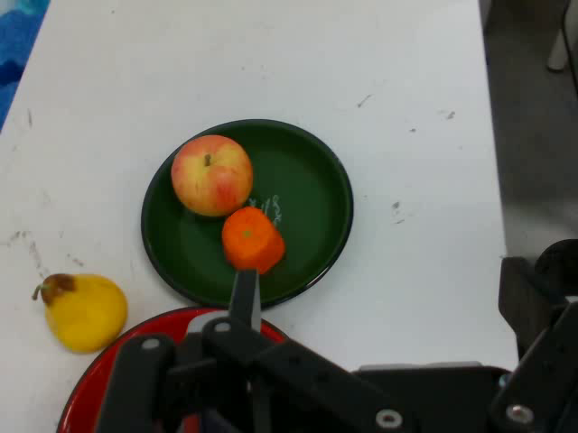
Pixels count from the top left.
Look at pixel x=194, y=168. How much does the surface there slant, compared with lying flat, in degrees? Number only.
2
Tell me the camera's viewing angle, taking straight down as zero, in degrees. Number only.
28
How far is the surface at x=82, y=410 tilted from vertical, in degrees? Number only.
40
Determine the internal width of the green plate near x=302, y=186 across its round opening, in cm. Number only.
20.9
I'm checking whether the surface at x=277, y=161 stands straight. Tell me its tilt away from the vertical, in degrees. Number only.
73
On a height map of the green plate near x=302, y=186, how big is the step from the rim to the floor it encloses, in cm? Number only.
3.0
